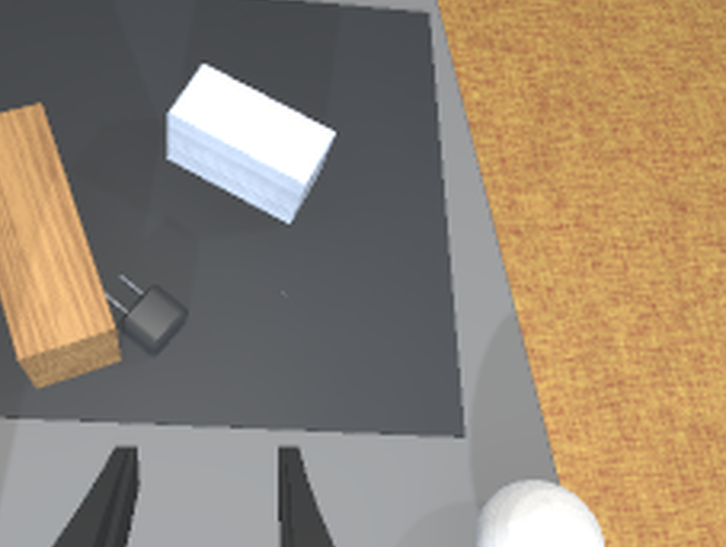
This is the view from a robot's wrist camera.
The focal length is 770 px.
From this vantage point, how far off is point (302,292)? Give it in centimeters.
~42.9 centimetres
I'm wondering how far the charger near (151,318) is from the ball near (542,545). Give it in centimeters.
~20.8 centimetres
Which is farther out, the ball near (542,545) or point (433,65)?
point (433,65)
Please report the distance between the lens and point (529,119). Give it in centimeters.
~128.4 centimetres
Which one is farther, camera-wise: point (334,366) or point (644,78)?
point (644,78)
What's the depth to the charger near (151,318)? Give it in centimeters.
~37.8 centimetres
